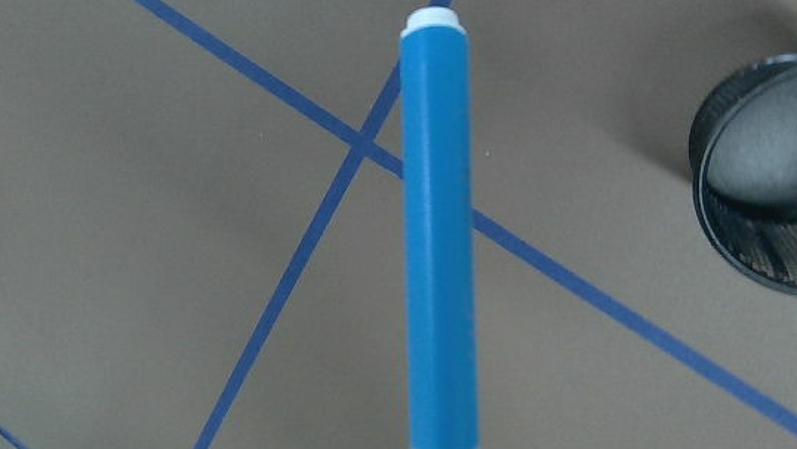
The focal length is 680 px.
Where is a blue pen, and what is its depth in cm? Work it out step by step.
Location: (436, 71)
Edges: (407, 302), (471, 300)
Apparent span = sqrt((471 - 407)^2 + (302 - 300)^2) = 64 px
Actual span: about 1.3 cm
Depth = focal length * actual span / apparent span = 680 * 1.3 / 64 = 13.8 cm
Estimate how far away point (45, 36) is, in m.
0.46
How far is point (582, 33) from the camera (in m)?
0.34
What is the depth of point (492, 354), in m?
0.41
